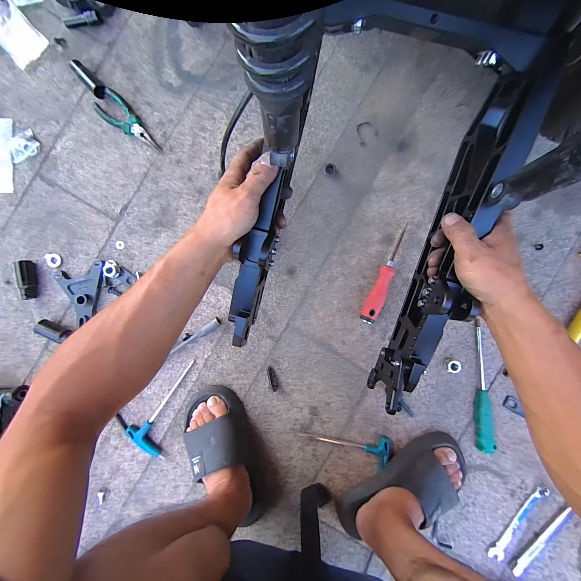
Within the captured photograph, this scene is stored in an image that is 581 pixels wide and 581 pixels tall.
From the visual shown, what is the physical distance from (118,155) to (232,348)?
454 millimetres

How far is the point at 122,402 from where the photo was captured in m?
0.245

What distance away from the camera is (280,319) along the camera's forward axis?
1.696ft

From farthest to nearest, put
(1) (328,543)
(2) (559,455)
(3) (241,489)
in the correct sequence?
(1) (328,543)
(3) (241,489)
(2) (559,455)

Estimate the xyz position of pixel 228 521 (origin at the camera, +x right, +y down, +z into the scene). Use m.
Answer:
(-0.090, 0.337, 0.379)

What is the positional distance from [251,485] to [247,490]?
36 millimetres

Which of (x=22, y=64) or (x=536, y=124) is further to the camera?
(x=22, y=64)

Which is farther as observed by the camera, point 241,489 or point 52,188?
point 52,188

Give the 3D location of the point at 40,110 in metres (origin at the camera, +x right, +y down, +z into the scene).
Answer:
(-0.508, -0.366, 0.528)

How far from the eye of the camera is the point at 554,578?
0.494 meters

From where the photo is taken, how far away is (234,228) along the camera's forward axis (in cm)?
26.1

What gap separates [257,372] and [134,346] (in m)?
0.308

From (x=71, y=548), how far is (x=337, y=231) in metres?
0.512

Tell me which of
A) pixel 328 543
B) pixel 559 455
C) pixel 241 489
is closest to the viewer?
pixel 559 455

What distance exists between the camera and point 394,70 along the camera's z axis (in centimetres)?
51.4

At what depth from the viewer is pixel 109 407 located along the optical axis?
0.759 ft

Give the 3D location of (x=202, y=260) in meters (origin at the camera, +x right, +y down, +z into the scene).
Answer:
(-0.089, -0.030, 0.263)

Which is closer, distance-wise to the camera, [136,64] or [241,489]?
[241,489]

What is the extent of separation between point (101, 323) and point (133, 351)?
38 millimetres

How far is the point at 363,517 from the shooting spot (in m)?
0.458

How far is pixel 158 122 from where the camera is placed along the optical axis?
526 mm

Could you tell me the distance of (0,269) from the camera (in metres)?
0.519

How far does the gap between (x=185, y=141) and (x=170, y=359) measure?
43.9 centimetres
